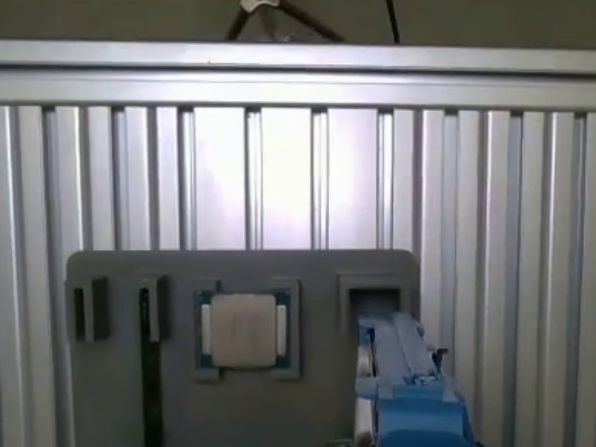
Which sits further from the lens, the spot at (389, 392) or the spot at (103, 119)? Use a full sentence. Measured from the camera, the farther of the spot at (103, 119) and the spot at (389, 392) is the spot at (103, 119).
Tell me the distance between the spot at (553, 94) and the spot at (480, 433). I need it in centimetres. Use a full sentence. The real-world distance between the spot at (553, 94) and the spot at (480, 433) is approximately 21.4cm.
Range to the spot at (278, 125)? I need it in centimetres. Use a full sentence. The estimated depth of the spot at (278, 125) from the camera is 36.8cm.
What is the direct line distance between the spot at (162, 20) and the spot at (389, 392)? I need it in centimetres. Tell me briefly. Straight-line distance, the spot at (162, 20) to the spot at (389, 392): 102.3cm.
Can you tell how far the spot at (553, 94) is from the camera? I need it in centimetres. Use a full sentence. The estimated depth of the spot at (553, 94) from the camera is 36.2cm.
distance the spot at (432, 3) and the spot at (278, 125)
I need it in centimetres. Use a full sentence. The 3D distance between the spot at (432, 3) and the spot at (278, 125) comes to 75.2cm.
